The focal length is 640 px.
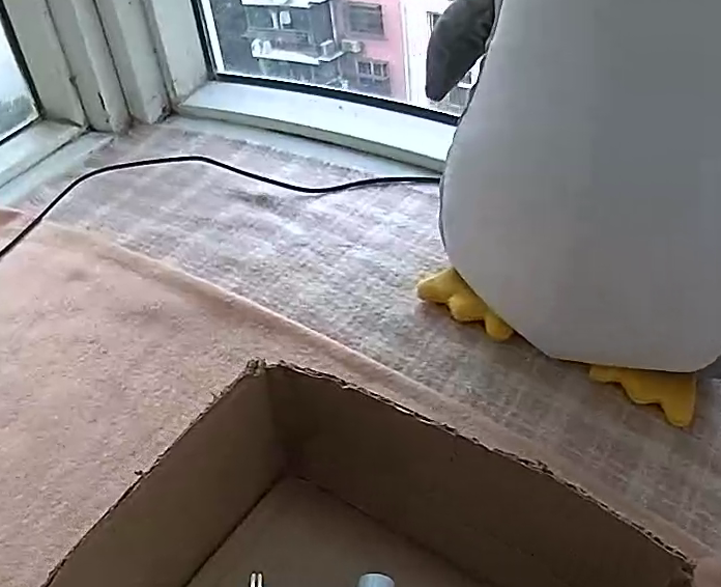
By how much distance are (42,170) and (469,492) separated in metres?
0.452

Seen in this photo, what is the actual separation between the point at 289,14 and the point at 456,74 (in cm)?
22.3

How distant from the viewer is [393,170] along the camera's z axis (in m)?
0.441

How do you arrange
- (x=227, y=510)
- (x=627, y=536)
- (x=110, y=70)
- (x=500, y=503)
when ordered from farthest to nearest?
(x=110, y=70) → (x=227, y=510) → (x=500, y=503) → (x=627, y=536)

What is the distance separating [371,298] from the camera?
0.341 meters

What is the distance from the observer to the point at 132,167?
18.79 inches

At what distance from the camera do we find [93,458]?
0.866 ft

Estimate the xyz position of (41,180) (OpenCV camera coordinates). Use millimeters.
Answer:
(-253, -105, 477)

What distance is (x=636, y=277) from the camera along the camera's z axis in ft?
0.833

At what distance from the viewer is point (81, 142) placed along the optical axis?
52.0 cm

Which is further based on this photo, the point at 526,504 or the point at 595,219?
the point at 595,219

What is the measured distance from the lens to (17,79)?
48.8 cm

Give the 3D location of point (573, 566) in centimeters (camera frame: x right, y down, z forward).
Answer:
(7.1, 8.2, 18.4)

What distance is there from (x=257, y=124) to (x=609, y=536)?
0.418 m

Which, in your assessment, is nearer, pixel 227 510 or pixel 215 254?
pixel 227 510

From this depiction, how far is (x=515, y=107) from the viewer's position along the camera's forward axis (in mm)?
260

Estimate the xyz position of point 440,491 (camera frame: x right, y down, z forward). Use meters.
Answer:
(0.028, 0.064, 0.205)

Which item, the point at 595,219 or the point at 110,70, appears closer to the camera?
the point at 595,219

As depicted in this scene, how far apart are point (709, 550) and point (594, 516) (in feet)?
0.327

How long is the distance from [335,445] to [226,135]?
0.342 meters

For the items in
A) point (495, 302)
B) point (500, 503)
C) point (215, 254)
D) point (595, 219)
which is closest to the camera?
point (500, 503)

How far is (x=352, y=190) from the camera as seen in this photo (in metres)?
0.427

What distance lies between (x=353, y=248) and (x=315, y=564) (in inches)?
7.97
